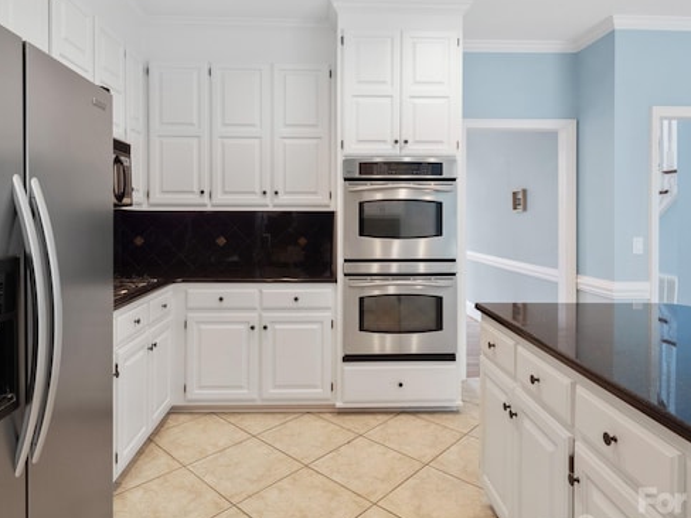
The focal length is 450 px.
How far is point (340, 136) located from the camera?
117 inches

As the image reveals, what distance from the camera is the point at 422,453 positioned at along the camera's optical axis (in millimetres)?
2616

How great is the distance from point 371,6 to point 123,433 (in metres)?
2.92

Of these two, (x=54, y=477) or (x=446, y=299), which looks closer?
(x=54, y=477)

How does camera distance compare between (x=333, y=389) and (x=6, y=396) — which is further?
(x=333, y=389)

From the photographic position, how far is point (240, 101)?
124 inches

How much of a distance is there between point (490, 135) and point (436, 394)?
13.3 feet

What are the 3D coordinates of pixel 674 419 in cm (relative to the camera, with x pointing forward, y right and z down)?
(92, 65, 31)

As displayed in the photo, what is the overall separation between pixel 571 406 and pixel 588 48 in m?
3.25

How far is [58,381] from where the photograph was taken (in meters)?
1.21

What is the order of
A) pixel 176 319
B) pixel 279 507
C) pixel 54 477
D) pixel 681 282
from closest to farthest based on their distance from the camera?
pixel 54 477, pixel 279 507, pixel 176 319, pixel 681 282

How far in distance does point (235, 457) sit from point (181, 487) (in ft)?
1.14

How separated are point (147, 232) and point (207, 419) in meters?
1.47

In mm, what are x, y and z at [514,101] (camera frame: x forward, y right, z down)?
(3615, 1378, -1295)

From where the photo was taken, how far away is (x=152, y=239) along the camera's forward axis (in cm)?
342

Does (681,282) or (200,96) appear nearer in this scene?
(200,96)

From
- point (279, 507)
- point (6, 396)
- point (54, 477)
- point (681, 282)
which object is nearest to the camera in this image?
point (6, 396)

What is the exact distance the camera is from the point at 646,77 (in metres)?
3.25

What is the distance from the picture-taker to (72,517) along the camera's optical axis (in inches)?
54.2

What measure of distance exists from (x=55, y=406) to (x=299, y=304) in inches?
74.1

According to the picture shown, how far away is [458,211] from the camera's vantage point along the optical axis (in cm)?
315

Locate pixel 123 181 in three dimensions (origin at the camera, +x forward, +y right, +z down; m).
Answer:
(2.61, -1.33, -0.47)

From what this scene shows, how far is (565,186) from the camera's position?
12.1ft
